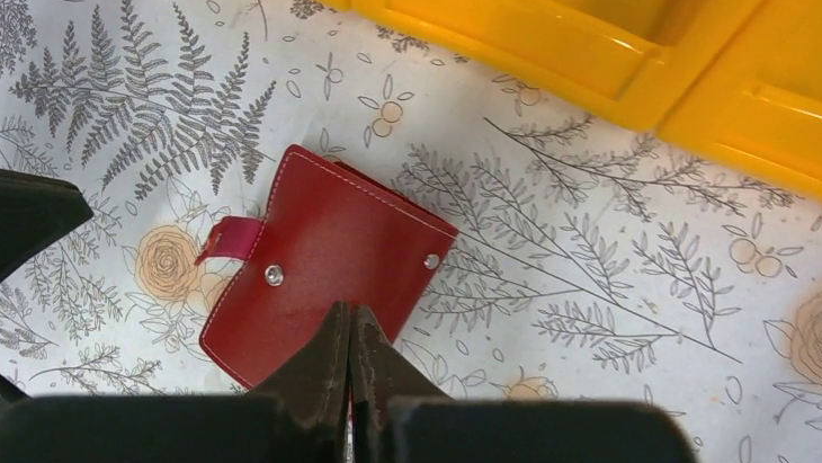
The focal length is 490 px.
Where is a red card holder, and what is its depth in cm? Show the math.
Location: (347, 243)
Opposite edges: (244, 384), (368, 178)
Size in the image = sqrt((368 - 244)^2 + (384 - 178)^2) = 240 px
Physical size: about 10.5 cm
Distance from the camera = focal length * physical size / size in the image = 490 * 10.5 / 240 = 21.4 cm
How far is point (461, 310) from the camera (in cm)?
21.3
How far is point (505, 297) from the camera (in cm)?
20.8
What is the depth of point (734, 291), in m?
0.187
